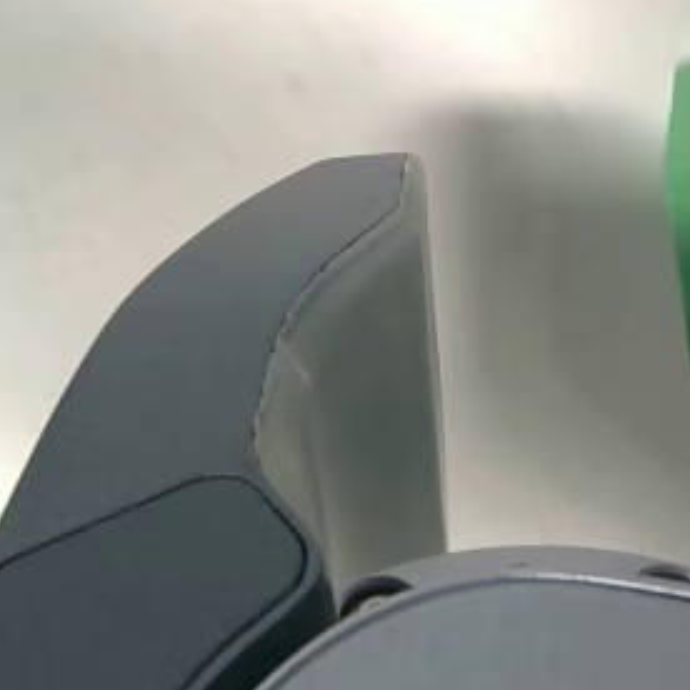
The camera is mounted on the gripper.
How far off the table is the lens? About 16.5 centimeters
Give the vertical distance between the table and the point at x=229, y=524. About 12.3 centimeters
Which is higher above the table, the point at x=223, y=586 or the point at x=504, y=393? The point at x=223, y=586
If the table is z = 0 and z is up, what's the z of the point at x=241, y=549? About 12.5 centimeters
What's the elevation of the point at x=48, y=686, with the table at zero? About 13.8 centimeters
